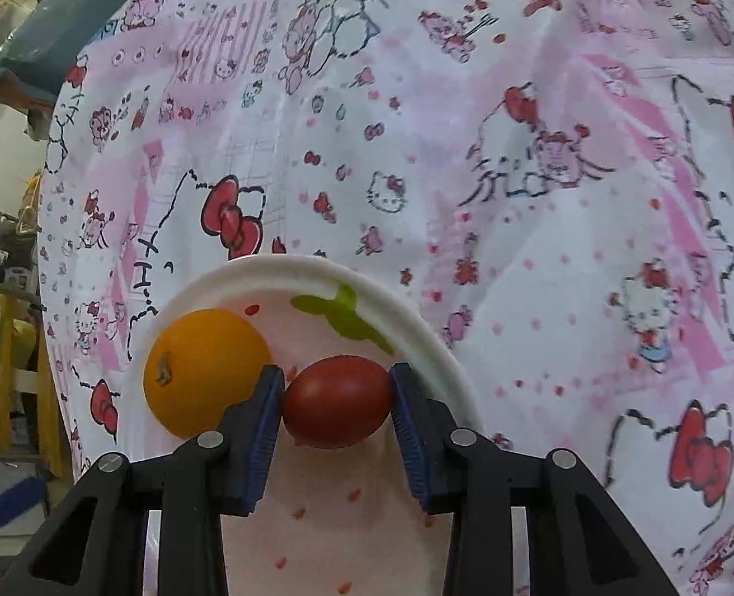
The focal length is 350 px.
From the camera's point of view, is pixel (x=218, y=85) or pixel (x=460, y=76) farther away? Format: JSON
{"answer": "pixel (x=218, y=85)"}
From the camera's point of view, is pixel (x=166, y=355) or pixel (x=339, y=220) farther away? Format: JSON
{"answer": "pixel (x=339, y=220)"}
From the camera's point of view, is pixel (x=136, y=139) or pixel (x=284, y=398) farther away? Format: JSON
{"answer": "pixel (x=136, y=139)"}
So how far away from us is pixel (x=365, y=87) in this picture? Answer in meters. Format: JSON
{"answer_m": 0.145}
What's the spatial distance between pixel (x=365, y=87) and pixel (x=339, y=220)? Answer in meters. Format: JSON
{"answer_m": 0.068}
